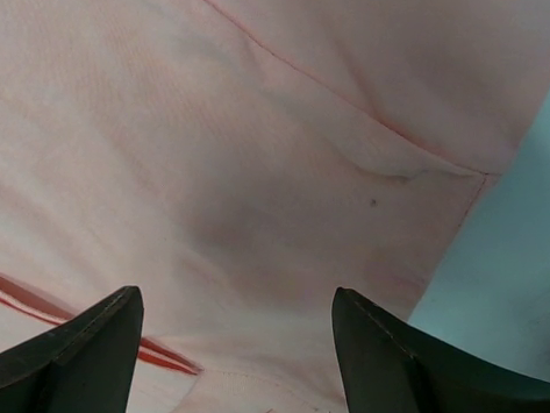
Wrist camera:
Q: Determine the distance from the pink cloth at (251,129) to the point at (381,394). Use inches. Format: JSON
A: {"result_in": 3.5}
Q: How far away does the point at (13,271) sit from the point where this was shot in inches? Format: JSON
A: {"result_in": 7.1}
Q: Which of the pink cloth at (251,129) and the point at (40,317) is at the greater distance from the camera? Format: JSON
A: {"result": "point at (40,317)"}
